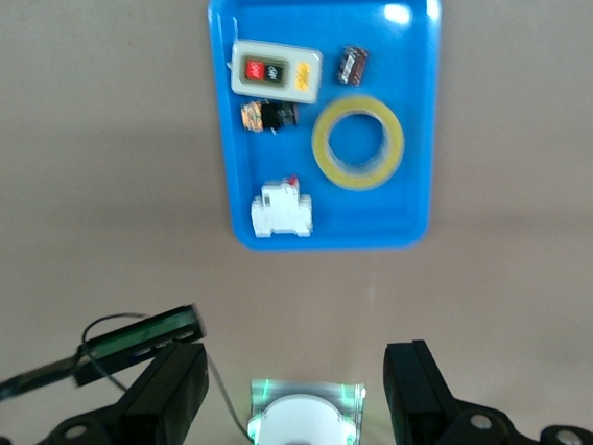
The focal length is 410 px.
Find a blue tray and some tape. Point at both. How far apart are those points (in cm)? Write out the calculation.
Blue tray: at (386, 15), depth ≈ 48.0 cm
Tape: at (363, 177), depth ≈ 50.8 cm
Offset across the image ≈ 19.2 cm
Depth offset = 50.8 - 48.0 = 2.8 cm
Distance = √(offset across the image² + depth offset²) = √(19.2² + 2.8²) = 19.4 cm
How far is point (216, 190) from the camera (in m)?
0.563
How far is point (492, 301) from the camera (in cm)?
62.1
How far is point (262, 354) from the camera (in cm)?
66.3
